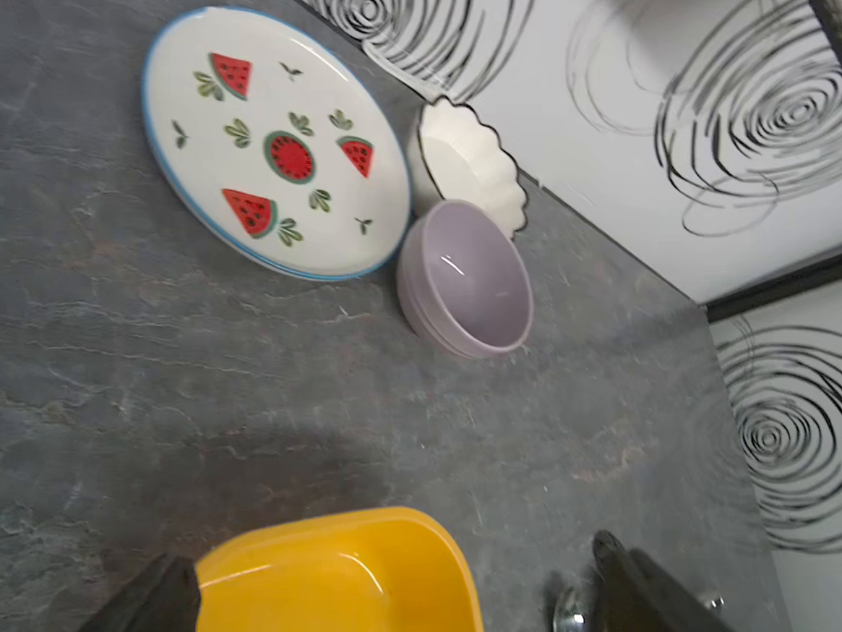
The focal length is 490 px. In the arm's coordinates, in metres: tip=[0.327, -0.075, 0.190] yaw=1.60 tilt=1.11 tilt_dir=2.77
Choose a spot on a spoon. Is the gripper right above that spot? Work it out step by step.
Spoon: pixel (569, 622)
Going straight down, the gripper lands at: (147, 579)
Gap right in the image ≈ 0.314 m
Gap up in the image ≈ -0.026 m
Image right, in the arm's axes = (cos(yaw), sin(yaw)) = (cos(1.60), sin(1.60)) = (-0.029, 1.000)
Image up, in the arm's axes = (-sin(yaw), cos(yaw)) = (-1.000, -0.029)
Move = gap right × image right + gap up × image up = 0.314 × (-0.029, 1.000) + (-0.026) × (-1.000, -0.029) = (0.017, 0.315) m
New position = tip + move = (0.327, -0.075) + (0.017, 0.315) = (0.344, 0.240) m
Distance to move = √(0.017² + 0.315²) = 0.315 m
Lined up (within 0.02 m)? 0.315 ≥ 0.02, so no
